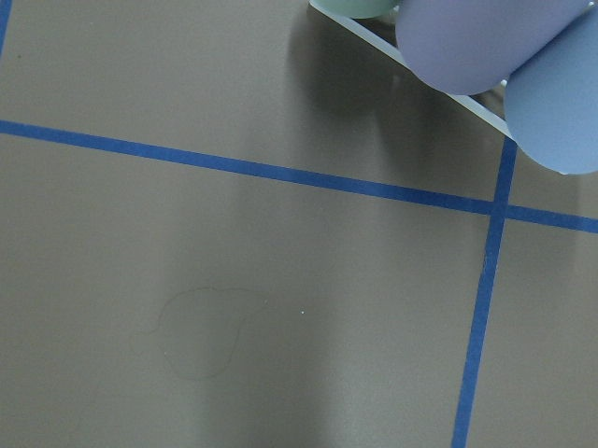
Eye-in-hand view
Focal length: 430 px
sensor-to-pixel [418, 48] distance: 23.5 cm
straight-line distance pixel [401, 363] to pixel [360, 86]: 20.2 cm
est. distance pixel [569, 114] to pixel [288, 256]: 19.2 cm
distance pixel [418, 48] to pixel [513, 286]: 17.7 cm
